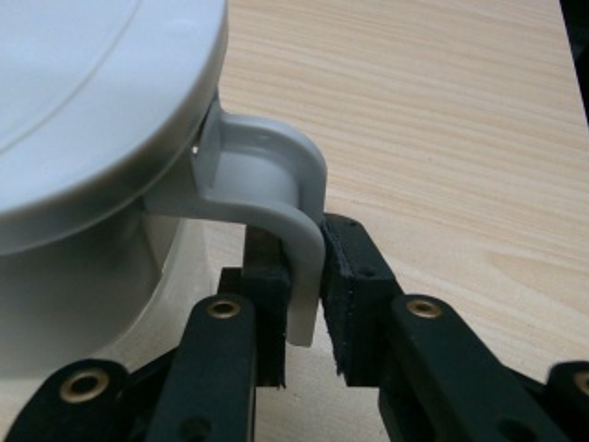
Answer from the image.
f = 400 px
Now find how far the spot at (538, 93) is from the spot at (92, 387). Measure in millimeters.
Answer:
Approximately 290 mm.
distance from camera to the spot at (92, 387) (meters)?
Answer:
Estimated at 0.059 m.
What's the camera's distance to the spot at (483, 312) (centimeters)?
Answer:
About 16.3 cm.
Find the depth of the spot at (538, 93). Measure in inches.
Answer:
I'd estimate 10.2 in.
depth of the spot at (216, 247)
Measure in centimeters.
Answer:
16.7 cm from the camera.
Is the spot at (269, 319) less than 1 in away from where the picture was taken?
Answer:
nope
